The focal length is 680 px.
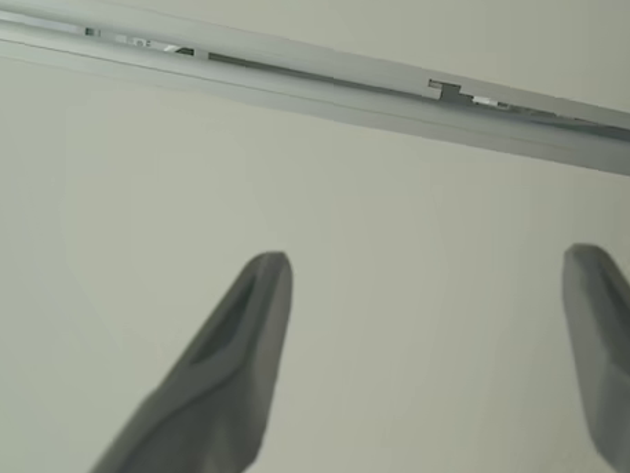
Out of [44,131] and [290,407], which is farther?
[290,407]

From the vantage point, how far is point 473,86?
0.678m

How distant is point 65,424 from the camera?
38.22 inches

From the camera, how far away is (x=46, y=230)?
82.2 cm

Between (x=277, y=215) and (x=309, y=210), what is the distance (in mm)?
36

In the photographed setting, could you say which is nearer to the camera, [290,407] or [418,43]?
[418,43]

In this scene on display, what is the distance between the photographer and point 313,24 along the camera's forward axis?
2.213 ft

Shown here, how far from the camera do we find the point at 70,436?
38.60 inches

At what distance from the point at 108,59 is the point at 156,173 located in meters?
0.135

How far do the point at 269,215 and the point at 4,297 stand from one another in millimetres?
339

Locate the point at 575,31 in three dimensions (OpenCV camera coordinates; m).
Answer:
(0.257, -0.202, 0.631)

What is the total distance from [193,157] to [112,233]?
0.139 meters

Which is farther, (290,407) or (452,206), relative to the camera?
(290,407)

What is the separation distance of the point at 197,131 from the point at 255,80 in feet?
0.301

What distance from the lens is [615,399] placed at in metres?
0.080

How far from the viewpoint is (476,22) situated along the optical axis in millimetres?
645

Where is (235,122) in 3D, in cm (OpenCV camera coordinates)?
(-8.3, -12.1, 73.0)

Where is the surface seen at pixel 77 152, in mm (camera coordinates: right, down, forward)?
(-250, -92, 767)

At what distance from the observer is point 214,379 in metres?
0.089

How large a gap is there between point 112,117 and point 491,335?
0.496 metres

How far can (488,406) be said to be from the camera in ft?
2.875
